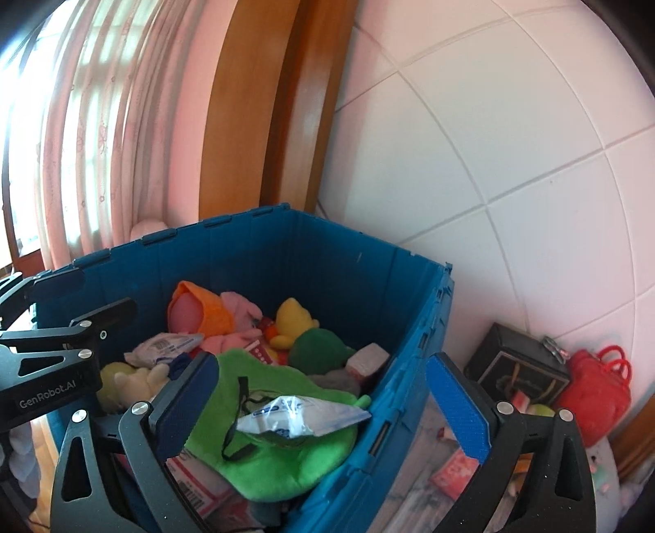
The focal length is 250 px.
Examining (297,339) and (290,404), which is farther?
(297,339)

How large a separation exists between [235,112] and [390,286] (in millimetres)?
612

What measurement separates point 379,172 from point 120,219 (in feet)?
3.73

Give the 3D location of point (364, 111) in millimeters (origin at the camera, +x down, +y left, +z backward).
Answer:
(-429, -104, -540)

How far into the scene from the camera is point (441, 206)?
538mm

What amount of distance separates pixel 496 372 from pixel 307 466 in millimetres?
510

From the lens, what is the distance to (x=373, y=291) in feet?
1.71

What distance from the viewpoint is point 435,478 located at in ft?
1.03

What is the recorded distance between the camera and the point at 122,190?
2.763 ft

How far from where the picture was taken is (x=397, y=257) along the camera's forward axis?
478mm

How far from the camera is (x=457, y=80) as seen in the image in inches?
15.51

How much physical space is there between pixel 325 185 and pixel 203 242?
0.40 meters

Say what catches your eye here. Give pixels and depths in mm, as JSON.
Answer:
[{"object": "crinkled white packet", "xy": [299, 418], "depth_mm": 164}]

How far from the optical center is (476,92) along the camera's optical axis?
38.4 centimetres

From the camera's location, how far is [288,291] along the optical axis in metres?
0.64

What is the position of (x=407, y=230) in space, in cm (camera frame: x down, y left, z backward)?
(-12.1, -21.0, -60.2)

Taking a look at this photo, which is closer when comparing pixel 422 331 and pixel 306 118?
pixel 422 331

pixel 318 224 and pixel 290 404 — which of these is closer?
pixel 290 404
